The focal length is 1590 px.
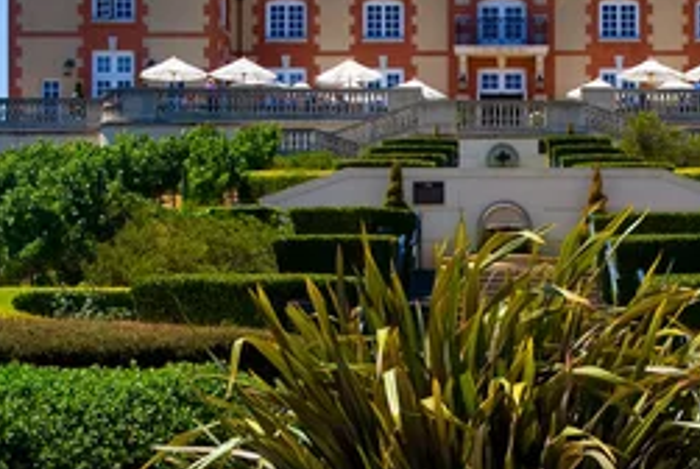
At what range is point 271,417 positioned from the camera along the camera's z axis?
5.48 metres

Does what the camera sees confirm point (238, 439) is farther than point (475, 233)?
No

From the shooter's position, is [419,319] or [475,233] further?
[475,233]

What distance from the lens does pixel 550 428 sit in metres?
5.16

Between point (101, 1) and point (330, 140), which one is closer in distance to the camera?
point (330, 140)

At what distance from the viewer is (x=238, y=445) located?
223 inches

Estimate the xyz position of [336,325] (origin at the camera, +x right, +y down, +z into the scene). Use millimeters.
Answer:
(-55, 358, 6302)

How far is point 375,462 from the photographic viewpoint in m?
5.20

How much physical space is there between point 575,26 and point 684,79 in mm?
6981

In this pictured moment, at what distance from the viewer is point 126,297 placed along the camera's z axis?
18361 millimetres

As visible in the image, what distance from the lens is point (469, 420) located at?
5.07 metres

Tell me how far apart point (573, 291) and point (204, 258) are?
16.0m

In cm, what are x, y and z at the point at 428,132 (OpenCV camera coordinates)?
(192, -249, 3916)

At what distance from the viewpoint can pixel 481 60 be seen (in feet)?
168

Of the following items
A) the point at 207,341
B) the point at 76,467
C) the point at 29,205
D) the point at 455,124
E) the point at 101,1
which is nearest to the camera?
the point at 76,467

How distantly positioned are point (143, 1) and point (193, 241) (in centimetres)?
2890

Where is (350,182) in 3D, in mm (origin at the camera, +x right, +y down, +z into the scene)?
(10, -906, 28359)

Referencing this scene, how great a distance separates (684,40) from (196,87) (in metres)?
16.2

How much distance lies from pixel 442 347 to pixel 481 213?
22.8 meters

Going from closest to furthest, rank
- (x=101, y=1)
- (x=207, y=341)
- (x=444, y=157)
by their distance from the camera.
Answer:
1. (x=207, y=341)
2. (x=444, y=157)
3. (x=101, y=1)

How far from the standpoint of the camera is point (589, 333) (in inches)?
217

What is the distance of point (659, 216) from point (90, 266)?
811cm

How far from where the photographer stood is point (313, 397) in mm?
5365
